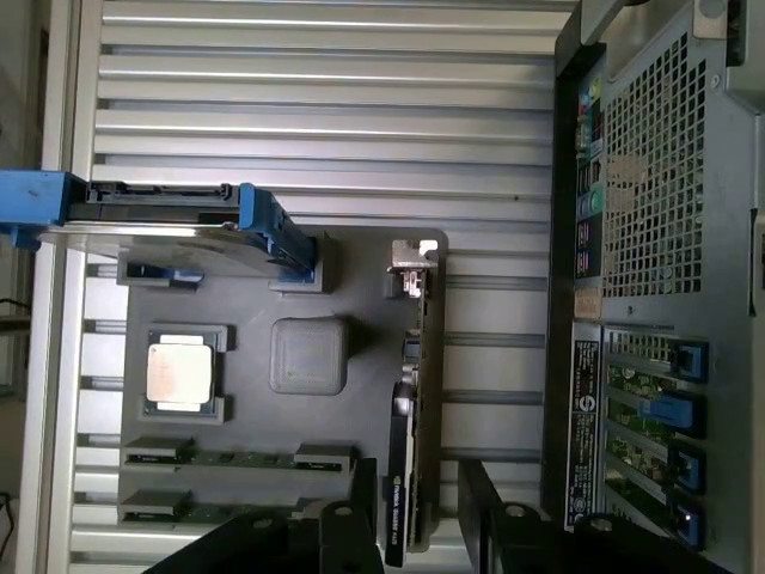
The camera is 33 centimetres above the tabletop.
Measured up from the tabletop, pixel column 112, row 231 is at 16 centimetres.
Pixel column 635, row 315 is 9 centimetres above the tabletop.
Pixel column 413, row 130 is 0 centimetres above the tabletop.
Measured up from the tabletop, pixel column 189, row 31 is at 0 centimetres.
